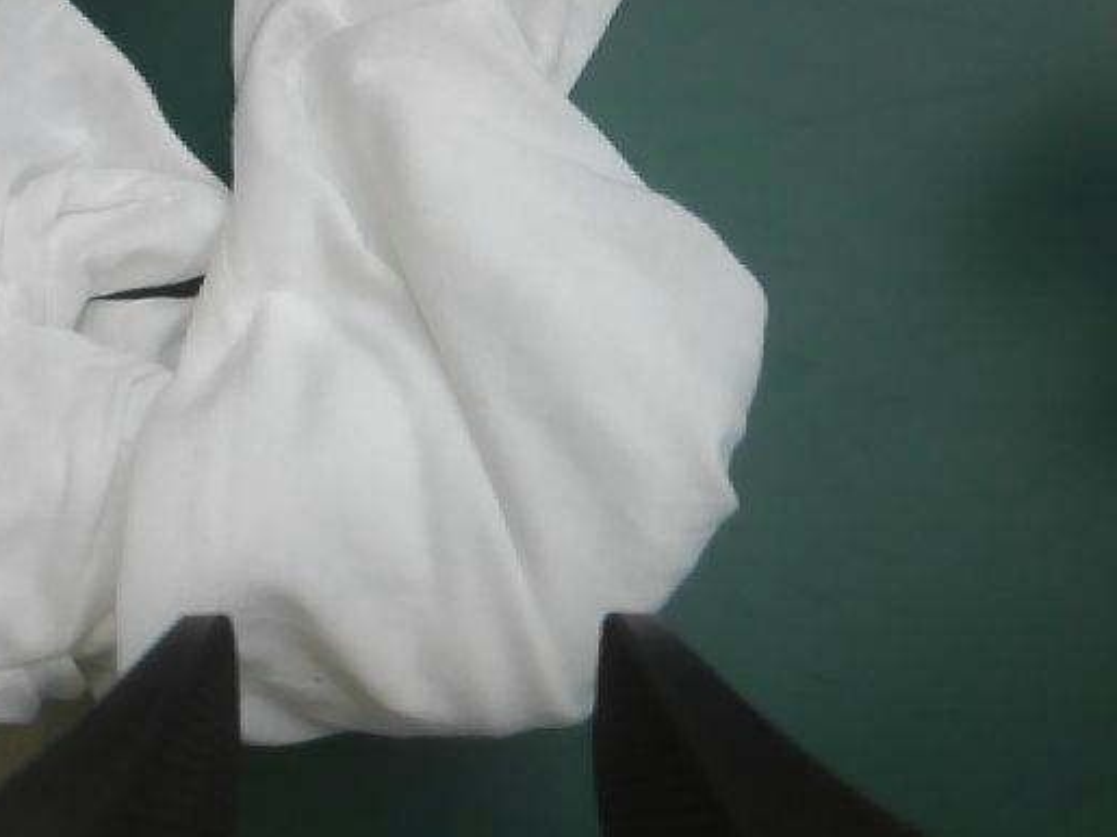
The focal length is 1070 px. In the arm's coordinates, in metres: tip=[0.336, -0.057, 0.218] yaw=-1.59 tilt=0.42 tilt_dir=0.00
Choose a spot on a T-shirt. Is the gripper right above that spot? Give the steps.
T-shirt: pixel (380, 421)
Where the gripper would land: (428, 597)
Gap right in the image ≈ -0.009 m
Gap up in the image ≈ 0.035 m
Image right, in the arm's axes = (cos(yaw), sin(yaw)) = (cos(-1.59), sin(-1.59)) = (-0.019, -1.000)
Image up, in the arm's axes = (-sin(yaw), cos(yaw)) = (1.000, -0.019)
Move = gap right × image right + gap up × image up = -0.009 × (-0.019, -1.000) + 0.035 × (1.000, -0.019) = (0.035, 0.008) m
New position = tip + move = (0.336, -0.057) + (0.035, 0.008) = (0.371, -0.049) m
Distance to move = √(0.035² + 0.008²) = 0.036 m
Lined up (within 0.02 m)? 0.036 ≥ 0.02, so no
